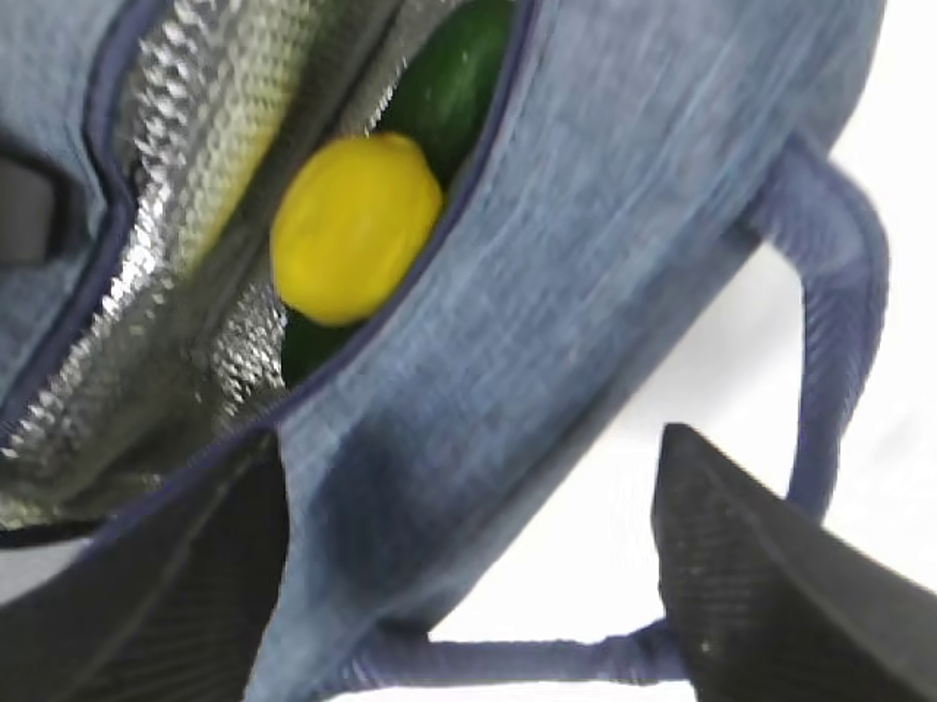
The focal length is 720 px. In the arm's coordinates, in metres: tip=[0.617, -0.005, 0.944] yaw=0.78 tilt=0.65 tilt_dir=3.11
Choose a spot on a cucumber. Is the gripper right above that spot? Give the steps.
Cucumber: at (453, 72)
Going straight down, the gripper lands at: (662, 402)
Gap right in the image: about -0.051 m
Gap up in the image: about 0.109 m
Image right, in the arm's axes = (cos(yaw), sin(yaw)) = (cos(0.78), sin(0.78)) = (0.711, 0.703)
Image up, in the arm's axes = (-sin(yaw), cos(yaw)) = (-0.703, 0.711)
Move = gap right * image right + gap up * image up = -0.051 * (0.711, 0.703) + 0.109 * (-0.703, 0.711) = (-0.113, 0.042) m
New position = tip + move = (0.617, -0.005) + (-0.113, 0.042) = (0.504, 0.037) m
Length of the move = sqrt((-0.113)^2 + 0.042^2) = 0.121 m
Lined up (within 0.02 m)? 0.121 >= 0.02, so no
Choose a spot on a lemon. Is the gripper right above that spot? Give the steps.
Lemon: at (355, 227)
Going straight down, the gripper lands at: (662, 402)
Gap right in the image: about -0.067 m
Gap up in the image: about 0.055 m
Image right, in the arm's axes = (cos(yaw), sin(yaw)) = (cos(0.78), sin(0.78)) = (0.711, 0.703)
Image up, in the arm's axes = (-sin(yaw), cos(yaw)) = (-0.703, 0.711)
Move = gap right * image right + gap up * image up = -0.067 * (0.711, 0.703) + 0.055 * (-0.703, 0.711) = (-0.086, -0.008) m
New position = tip + move = (0.617, -0.005) + (-0.086, -0.008) = (0.531, -0.013) m
Length of the move = sqrt((-0.086)^2 + (-0.008)^2) = 0.086 m
Lined up (within 0.02 m)? 0.086 >= 0.02, so no
